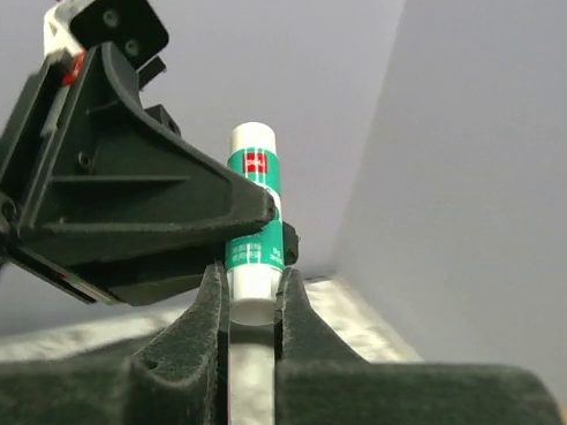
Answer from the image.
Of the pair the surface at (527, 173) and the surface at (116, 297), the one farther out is the surface at (527, 173).
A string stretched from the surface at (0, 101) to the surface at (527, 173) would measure 0.650 m.
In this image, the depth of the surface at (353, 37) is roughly 0.711 m.
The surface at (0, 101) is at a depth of 0.515 m.
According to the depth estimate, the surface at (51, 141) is 0.166 m from the camera.
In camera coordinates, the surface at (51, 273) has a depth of 0.168 m.
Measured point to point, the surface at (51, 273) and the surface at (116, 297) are 0.028 m apart.
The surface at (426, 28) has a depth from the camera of 0.697 m.
